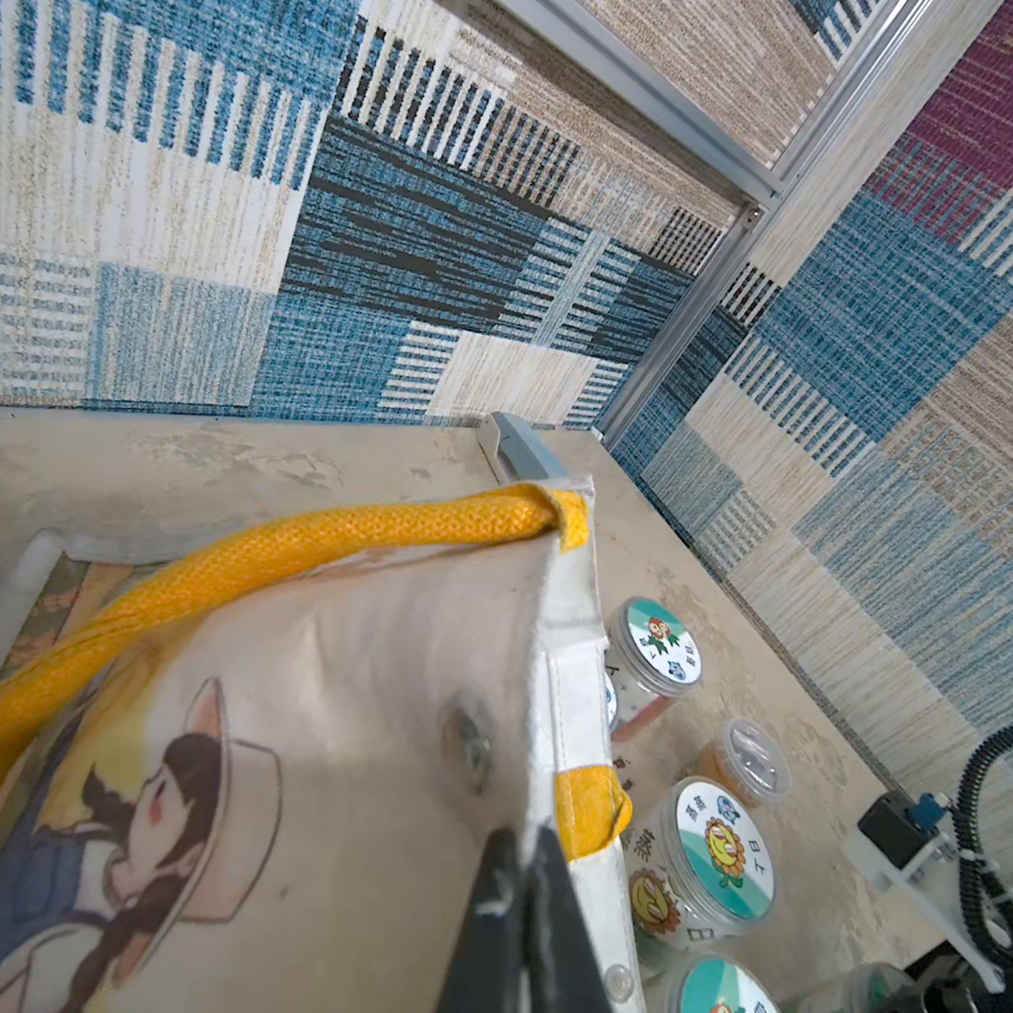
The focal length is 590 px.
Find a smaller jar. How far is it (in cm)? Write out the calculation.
Location: (738, 758)
Edges: (708, 742), (790, 785)
Size in pixels = √((790 - 708)² + (785 - 742)²) = 93 px
Physical size ≈ 7.2 cm
Distance = focal length × physical size / size in pixels = 590 × 7.2 / 93 = 45.7 cm
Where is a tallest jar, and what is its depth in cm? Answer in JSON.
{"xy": [650, 651], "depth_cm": 47.3}
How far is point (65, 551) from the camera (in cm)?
37.3
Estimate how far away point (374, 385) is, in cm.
63.2
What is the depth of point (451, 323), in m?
0.634
